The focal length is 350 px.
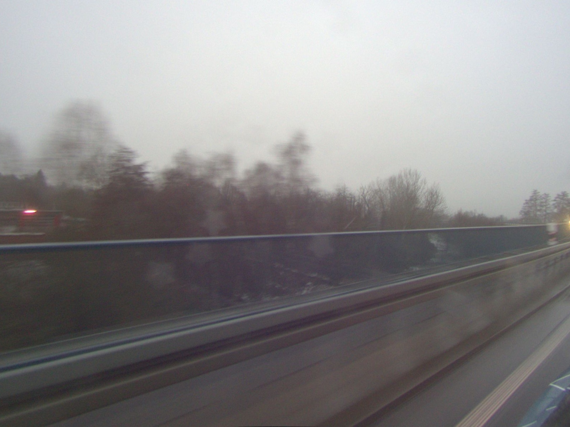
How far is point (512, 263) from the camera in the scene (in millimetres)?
6441

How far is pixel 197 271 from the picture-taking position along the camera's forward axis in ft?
86.2

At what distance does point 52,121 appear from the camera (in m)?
21.4

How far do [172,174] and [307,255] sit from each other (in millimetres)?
16969

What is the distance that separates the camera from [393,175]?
7131 cm

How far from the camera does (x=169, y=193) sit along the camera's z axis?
31956mm

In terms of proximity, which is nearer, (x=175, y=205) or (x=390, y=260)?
(x=390, y=260)

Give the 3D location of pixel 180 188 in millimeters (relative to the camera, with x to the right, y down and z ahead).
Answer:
(-9091, -2080, 30408)

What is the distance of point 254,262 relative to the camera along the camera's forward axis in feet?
85.6

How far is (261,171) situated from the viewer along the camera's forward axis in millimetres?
27380

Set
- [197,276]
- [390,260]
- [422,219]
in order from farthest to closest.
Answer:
[422,219] > [197,276] > [390,260]

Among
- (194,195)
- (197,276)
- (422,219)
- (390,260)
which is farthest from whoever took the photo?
(422,219)

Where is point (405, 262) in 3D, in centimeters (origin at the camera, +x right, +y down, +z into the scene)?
(214, 84, 631)

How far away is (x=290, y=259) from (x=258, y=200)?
4.62 m

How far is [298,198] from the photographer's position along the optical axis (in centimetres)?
2502

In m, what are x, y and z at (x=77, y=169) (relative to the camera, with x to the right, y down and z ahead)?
(-13.42, -2.72, 22.61)

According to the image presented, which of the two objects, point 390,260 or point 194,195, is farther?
point 194,195

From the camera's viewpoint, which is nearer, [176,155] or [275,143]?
[275,143]

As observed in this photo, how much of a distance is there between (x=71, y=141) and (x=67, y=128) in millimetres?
2511

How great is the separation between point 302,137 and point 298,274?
30.1 feet

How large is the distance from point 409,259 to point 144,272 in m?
19.3

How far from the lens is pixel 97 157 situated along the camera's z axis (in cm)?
2329

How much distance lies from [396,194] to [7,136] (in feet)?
188
